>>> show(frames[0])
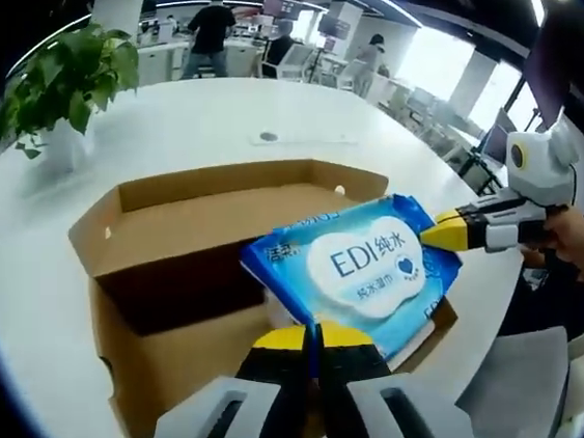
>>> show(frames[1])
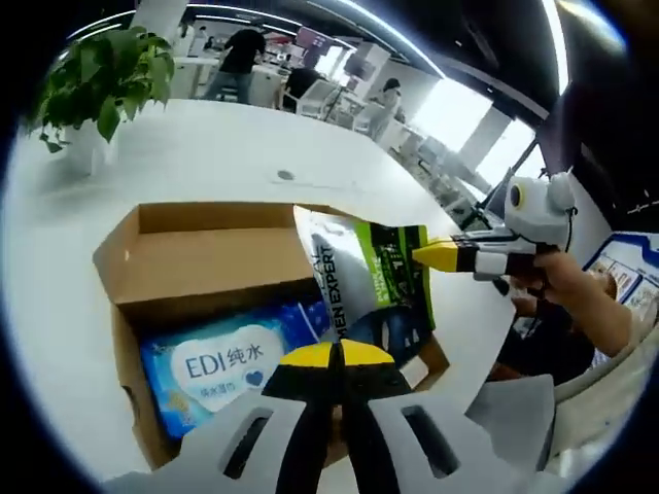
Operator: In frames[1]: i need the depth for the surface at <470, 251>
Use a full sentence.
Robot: The z-distance from the camera to the surface at <470, 251> is 176 millimeters.
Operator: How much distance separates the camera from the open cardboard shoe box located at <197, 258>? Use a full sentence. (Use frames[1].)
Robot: Measured from the camera, the open cardboard shoe box located at <197, 258> is 186 millimeters away.
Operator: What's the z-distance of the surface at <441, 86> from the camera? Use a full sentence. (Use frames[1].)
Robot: The surface at <441, 86> is at a depth of 4026 millimeters.
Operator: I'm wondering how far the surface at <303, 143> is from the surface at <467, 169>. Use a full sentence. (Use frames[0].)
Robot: Taking depth into account, the surface at <467, 169> and the surface at <303, 143> are 863 millimeters apart.
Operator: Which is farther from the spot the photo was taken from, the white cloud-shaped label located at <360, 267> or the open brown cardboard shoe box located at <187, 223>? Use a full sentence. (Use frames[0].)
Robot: Comparing the white cloud-shaped label located at <360, 267> with the open brown cardboard shoe box located at <187, 223>, the object at greater depth is the open brown cardboard shoe box.
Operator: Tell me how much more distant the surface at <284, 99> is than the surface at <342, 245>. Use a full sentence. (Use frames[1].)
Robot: The front-to-back separation from the surface at <342, 245> back to the surface at <284, 99> is 2032 millimeters.
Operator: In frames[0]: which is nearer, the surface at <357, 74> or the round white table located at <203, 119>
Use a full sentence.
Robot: Of the round white table located at <203, 119> and the surface at <357, 74>, the one nearer the lens is the round white table located at <203, 119>.
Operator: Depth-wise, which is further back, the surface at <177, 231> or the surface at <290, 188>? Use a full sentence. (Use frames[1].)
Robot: Of the two, the surface at <177, 231> and the surface at <290, 188>, the farther is the surface at <290, 188>.
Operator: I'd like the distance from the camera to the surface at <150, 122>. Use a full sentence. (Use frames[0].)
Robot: The estimated depth of the surface at <150, 122> from the camera is 432 millimeters.
